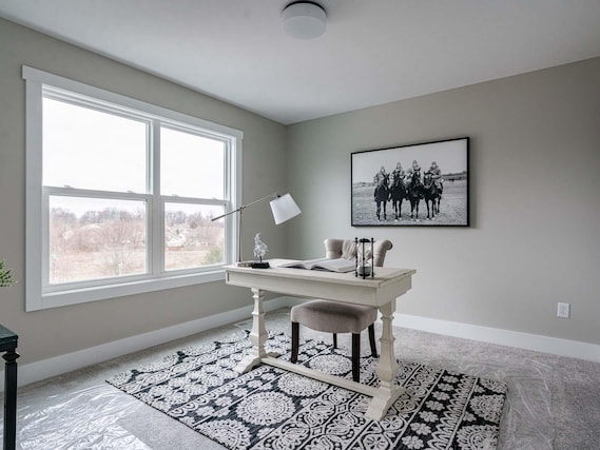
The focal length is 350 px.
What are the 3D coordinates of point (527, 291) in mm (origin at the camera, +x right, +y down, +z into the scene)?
(2002, 583, 2961)

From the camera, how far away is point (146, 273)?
10.4ft

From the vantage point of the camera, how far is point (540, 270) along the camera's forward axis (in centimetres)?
291

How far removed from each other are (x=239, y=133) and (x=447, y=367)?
3.10 m

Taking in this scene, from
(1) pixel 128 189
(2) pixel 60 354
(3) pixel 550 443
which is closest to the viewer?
(3) pixel 550 443

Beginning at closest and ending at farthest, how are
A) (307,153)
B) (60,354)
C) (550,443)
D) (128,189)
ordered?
1. (550,443)
2. (60,354)
3. (128,189)
4. (307,153)

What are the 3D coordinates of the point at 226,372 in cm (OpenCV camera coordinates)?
(-53, 106, 251)

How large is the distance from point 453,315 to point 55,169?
11.9ft

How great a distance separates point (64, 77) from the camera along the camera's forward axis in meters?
2.58

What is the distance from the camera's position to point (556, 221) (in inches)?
111

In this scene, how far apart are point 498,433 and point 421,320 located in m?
1.80

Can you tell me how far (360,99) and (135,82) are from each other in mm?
2156

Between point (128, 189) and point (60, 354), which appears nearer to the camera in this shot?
point (60, 354)

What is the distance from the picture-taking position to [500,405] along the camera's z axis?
1988 millimetres

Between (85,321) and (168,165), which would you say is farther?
(168,165)

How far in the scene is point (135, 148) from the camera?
3121 mm

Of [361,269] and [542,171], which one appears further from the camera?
[542,171]

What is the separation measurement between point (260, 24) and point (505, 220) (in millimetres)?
2605

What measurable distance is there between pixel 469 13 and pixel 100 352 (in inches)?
140

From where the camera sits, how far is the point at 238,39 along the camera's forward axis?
2488 millimetres

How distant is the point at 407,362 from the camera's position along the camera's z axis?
268 cm

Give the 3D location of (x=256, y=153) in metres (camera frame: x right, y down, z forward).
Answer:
(-0.52, -0.87, 4.21)

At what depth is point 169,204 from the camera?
3.35m
